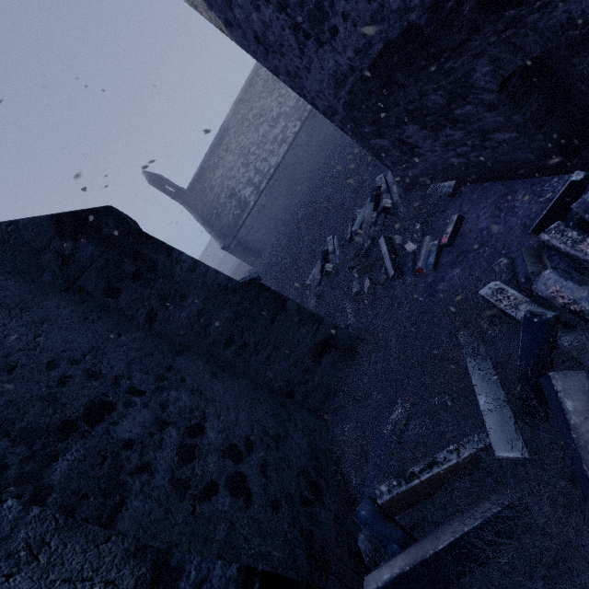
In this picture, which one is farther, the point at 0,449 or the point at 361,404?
the point at 361,404

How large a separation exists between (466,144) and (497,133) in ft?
1.81

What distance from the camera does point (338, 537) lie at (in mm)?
2639

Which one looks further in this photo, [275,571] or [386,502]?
[386,502]

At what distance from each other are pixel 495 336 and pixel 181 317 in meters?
3.31

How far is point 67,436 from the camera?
6.70ft

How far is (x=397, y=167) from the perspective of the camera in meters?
5.87

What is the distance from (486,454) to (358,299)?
3264 millimetres

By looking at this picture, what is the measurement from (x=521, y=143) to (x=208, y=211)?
87.3 feet

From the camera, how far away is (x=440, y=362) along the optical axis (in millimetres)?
2807

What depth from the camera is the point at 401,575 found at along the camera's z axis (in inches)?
80.0

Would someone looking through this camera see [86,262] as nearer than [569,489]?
No

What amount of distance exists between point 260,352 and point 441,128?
3.80 metres

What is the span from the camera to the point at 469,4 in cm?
224

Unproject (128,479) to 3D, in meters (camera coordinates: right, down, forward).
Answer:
(-1.15, 1.28, 2.03)

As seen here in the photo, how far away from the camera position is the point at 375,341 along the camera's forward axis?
4055mm

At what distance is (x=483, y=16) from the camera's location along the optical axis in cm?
226

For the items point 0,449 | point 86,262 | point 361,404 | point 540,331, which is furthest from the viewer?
point 361,404

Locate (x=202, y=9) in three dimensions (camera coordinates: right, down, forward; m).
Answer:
(-1.55, -4.77, 4.93)

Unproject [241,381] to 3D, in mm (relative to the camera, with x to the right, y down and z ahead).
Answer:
(-686, 1128, 3820)

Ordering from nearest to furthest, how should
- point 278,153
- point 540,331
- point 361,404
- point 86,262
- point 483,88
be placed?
point 540,331 < point 483,88 < point 86,262 < point 361,404 < point 278,153

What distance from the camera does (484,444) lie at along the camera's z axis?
2.10 m

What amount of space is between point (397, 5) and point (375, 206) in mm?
4275
